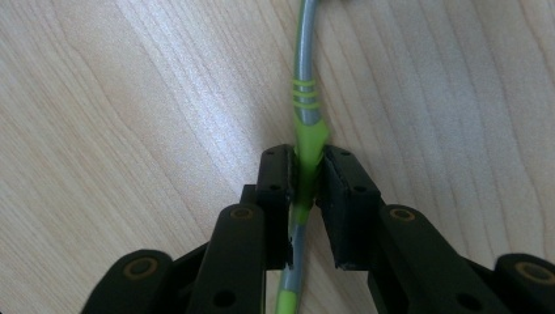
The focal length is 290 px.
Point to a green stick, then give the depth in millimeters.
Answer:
(306, 118), 84 millimeters

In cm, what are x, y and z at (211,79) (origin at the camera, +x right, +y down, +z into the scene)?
(-2.3, -2.7, 9.9)

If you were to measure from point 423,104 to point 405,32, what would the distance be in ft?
0.082

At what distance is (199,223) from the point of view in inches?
4.63

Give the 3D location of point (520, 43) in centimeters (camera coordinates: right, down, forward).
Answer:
(7.8, -3.6, 9.1)

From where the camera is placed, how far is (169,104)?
0.337ft

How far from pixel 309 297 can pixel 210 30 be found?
11.6cm

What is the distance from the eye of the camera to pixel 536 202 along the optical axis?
108 mm

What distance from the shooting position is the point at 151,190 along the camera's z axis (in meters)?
0.114

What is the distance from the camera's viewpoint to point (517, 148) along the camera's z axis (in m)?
0.101

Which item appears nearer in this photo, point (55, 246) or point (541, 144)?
point (541, 144)

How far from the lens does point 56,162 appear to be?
11.2 cm

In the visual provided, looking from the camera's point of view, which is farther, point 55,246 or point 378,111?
point 55,246

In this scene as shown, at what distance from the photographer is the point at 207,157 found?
0.108m

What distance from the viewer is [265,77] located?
0.322ft

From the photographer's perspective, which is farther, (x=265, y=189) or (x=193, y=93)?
(x=193, y=93)

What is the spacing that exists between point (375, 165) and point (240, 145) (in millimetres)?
51

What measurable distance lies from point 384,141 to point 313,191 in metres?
0.034
